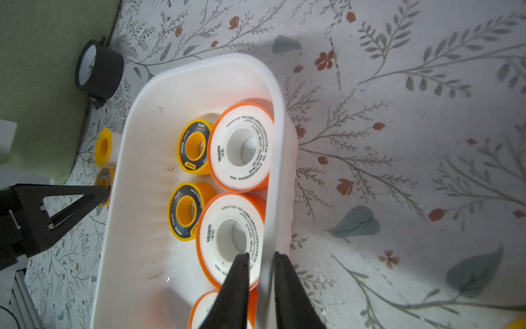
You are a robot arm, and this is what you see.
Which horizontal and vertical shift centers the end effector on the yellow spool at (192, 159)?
Left: 7 cm, up: 1 cm
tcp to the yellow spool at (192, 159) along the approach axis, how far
About 10 cm
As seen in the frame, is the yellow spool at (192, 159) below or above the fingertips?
Above
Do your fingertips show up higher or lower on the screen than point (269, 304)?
Higher
